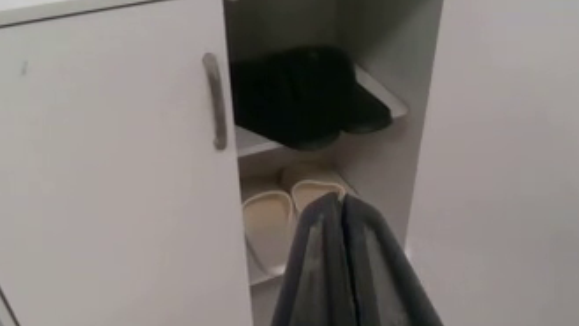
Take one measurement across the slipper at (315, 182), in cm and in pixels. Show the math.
Real size: about 8.3 cm
Opposite edges: (289, 191), (339, 175)
Size in pixels = sqrt((339 - 289)^2 + (191 - 175)^2) = 52 px
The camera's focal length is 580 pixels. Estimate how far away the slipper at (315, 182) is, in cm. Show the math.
Depth = focal length * real size / size in pixels = 580 * 8.3 / 52 = 92.6 cm
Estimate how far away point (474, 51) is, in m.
0.569
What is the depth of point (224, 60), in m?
0.480
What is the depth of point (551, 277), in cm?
70.4
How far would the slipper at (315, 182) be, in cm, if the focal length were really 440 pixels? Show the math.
Depth = focal length * real size / size in pixels = 440 * 8.3 / 52 = 70.2 cm
